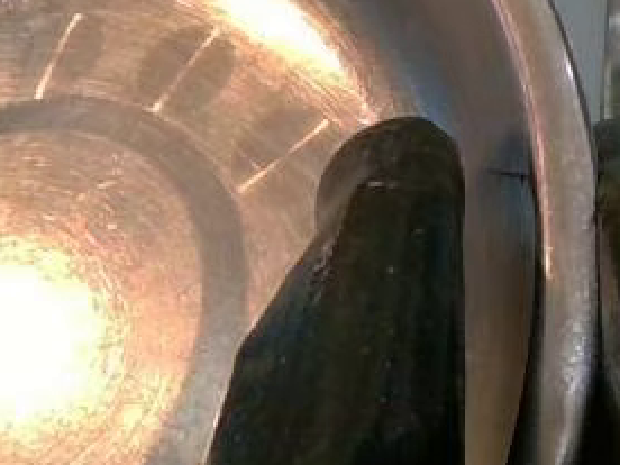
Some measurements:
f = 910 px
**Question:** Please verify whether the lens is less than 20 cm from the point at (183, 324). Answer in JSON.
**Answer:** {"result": true}

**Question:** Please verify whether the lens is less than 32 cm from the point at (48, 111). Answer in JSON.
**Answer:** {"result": true}

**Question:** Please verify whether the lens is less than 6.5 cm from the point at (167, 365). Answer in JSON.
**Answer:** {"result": false}

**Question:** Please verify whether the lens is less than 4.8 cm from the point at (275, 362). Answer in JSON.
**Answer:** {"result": false}

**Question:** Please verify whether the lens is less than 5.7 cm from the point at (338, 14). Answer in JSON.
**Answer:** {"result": false}

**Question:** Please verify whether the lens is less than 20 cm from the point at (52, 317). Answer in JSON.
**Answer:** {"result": true}

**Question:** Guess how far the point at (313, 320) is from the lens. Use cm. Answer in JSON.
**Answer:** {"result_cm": 6.9}

